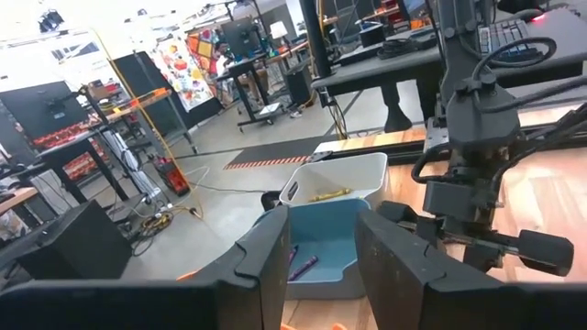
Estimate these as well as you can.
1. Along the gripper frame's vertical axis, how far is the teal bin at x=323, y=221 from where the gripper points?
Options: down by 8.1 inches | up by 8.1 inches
down by 8.1 inches
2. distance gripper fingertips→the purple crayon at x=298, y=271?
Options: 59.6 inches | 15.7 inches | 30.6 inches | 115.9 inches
15.7 inches
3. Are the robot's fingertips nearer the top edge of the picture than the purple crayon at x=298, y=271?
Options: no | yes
yes
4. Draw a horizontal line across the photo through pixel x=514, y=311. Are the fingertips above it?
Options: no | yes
yes
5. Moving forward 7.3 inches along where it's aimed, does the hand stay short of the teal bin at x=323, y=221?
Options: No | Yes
Yes
